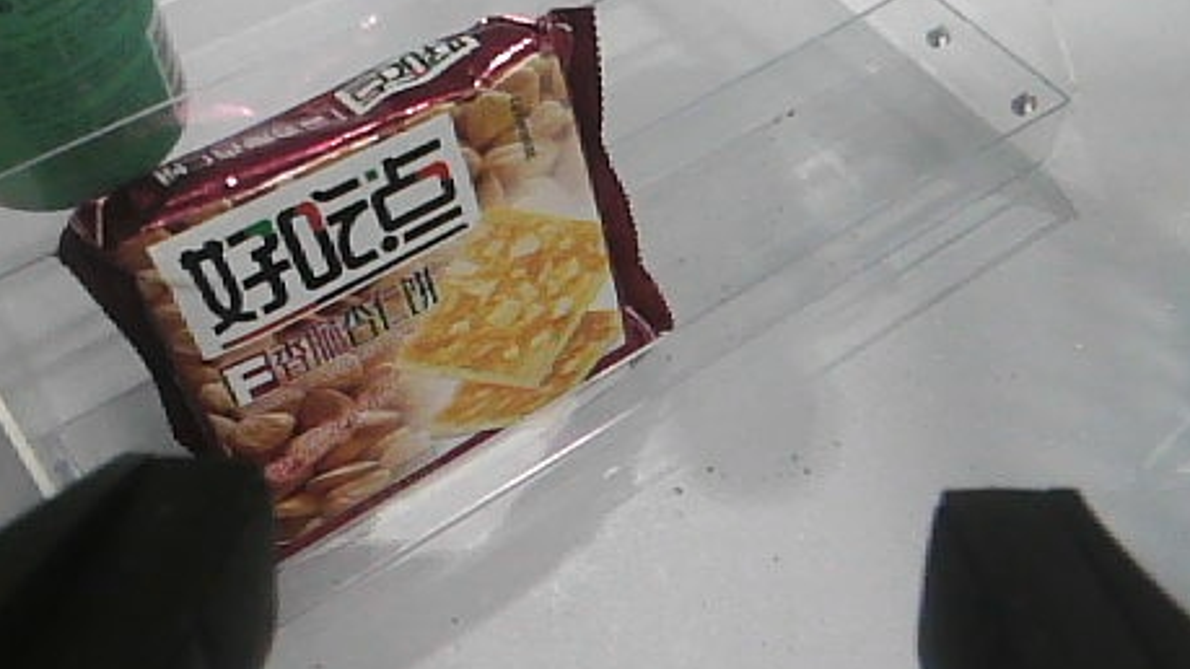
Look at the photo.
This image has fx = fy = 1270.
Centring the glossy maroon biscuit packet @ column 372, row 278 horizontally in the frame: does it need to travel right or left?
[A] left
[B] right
B
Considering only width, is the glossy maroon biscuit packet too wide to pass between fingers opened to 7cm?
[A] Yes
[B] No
A
